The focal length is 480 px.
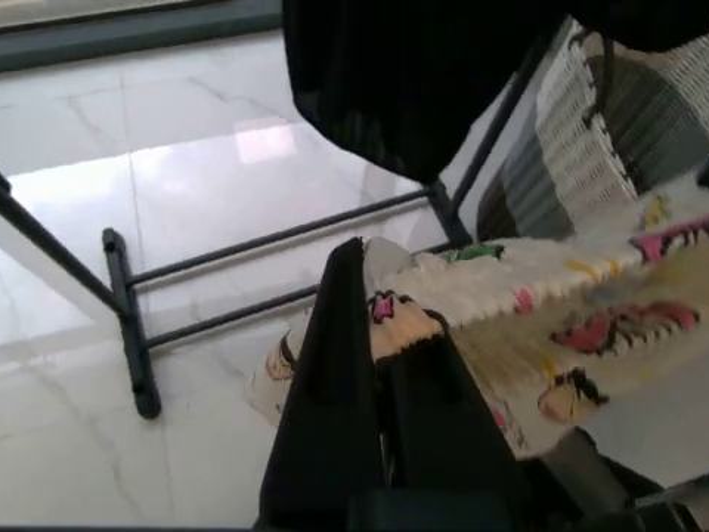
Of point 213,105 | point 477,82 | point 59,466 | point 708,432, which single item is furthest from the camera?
point 213,105

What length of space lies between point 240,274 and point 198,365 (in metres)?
0.203

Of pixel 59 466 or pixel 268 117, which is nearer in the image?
pixel 59 466

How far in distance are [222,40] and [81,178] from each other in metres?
0.517

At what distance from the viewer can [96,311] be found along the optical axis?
92.2cm

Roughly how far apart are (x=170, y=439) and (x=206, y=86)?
837mm

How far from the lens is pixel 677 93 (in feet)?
2.950

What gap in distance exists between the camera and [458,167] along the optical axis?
1.165 m

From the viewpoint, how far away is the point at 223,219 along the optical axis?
103.6 cm

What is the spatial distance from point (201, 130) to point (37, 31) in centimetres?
48.8

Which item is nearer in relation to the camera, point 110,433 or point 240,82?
point 110,433

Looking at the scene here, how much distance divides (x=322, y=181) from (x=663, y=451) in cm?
85.9

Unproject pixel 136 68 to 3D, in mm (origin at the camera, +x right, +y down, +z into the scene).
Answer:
(-556, -500, 1185)

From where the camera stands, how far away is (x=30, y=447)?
80.4 cm

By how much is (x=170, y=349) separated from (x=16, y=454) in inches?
12.12

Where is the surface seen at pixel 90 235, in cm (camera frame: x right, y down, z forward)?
(-56.4, -6.4, 98.8)

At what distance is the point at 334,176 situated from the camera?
1112 mm

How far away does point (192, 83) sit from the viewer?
118.6 centimetres

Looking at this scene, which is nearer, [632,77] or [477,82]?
[477,82]

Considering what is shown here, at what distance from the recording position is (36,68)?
1.150m

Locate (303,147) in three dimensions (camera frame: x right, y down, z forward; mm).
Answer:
(-126, -281, 1138)

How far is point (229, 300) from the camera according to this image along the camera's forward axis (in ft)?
3.154

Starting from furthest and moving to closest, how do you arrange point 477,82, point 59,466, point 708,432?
point 708,432, point 59,466, point 477,82
